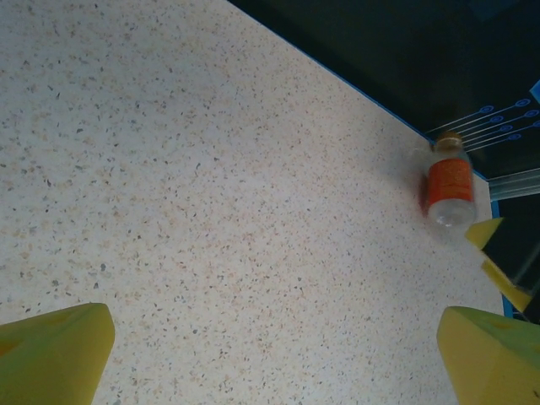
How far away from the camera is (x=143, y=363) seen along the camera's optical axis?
213 millimetres

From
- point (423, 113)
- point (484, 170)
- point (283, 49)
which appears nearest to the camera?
point (283, 49)

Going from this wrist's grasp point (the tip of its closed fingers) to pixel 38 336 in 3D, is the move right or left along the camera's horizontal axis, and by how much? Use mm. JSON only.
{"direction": "left", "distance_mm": 51}

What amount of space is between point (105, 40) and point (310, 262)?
0.254 m

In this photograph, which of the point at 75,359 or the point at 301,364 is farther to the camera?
the point at 301,364

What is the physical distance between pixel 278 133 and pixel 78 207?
0.626ft

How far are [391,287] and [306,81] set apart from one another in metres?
0.262

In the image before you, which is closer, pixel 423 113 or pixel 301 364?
pixel 301 364

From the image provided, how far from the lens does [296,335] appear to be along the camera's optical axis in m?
0.293

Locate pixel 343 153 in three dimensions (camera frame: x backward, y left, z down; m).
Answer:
(-0.386, -0.087, -0.057)

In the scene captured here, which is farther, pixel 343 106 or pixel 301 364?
pixel 343 106

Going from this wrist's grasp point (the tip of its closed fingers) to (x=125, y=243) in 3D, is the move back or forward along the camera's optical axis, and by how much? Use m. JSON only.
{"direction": "forward", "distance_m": 0.127}

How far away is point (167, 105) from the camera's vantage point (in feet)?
0.850

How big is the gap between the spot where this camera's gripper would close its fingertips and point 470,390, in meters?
0.051

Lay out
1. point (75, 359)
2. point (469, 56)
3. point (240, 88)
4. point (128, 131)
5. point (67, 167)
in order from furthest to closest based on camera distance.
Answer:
point (469, 56)
point (240, 88)
point (128, 131)
point (67, 167)
point (75, 359)

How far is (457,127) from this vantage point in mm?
525

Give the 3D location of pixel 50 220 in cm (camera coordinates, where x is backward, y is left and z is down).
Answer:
(-19.6, 13.3, 1.1)

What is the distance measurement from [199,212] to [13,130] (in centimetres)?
12.7

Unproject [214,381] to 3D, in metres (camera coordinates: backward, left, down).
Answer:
(-0.239, 0.040, 0.132)

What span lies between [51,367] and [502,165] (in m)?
0.756

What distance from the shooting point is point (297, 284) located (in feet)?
1.000

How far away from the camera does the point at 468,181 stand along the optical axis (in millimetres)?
460

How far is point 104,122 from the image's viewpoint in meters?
0.227

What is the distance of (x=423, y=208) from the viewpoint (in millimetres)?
475

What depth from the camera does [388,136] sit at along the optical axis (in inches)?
17.97

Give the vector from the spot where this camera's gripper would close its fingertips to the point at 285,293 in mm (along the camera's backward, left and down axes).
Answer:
(-202, -13, 48)

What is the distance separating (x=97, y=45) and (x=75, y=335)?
22.7cm
